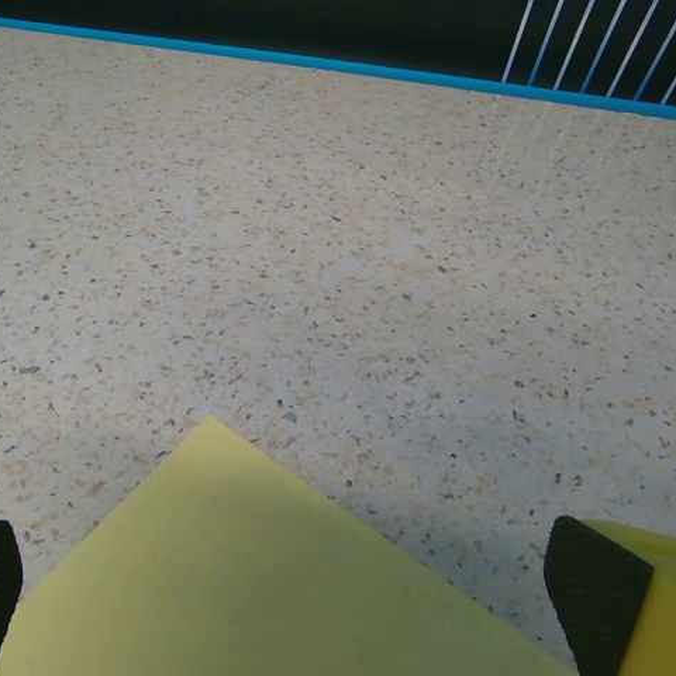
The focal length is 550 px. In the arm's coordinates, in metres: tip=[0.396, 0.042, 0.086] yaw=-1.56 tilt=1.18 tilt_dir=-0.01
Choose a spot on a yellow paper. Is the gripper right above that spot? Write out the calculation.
Yellow paper: pixel (224, 571)
Where the gripper would land: (270, 654)
Offset right in the image ≈ -0.014 m
Offset up in the image ≈ 0.022 m
Image right, in the arm's axes = (cos(yaw), sin(yaw)) = (cos(-1.56), sin(-1.56)) = (0.011, -1.000)
Image up, in the arm's axes = (-sin(yaw), cos(yaw)) = (1.000, 0.011)
Move = offset right * image right + offset up * image up = -0.014 * (0.011, -1.000) + 0.022 * (1.000, 0.011) = (0.022, 0.014) m
Goal = tip + move = (0.396, 0.042) + (0.022, 0.014) = (0.418, 0.056) m
Length of the move = sqrt(0.022^2 + 0.014^2) = 0.026 m
Lined up (within 0.02 m)? 0.026 >= 0.02, so no
